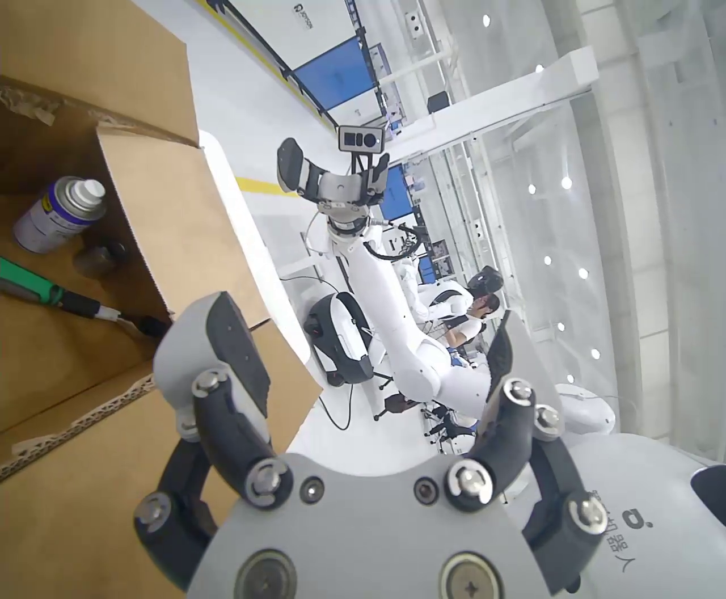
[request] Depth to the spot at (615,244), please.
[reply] 4.73 metres.
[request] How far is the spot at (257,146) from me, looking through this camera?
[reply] 2.27 metres.
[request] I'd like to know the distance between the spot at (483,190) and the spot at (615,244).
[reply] 2.81 metres.
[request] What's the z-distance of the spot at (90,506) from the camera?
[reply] 0.13 metres.
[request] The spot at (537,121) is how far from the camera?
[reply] 5.34 metres.
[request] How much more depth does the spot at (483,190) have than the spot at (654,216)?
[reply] 2.02 metres.
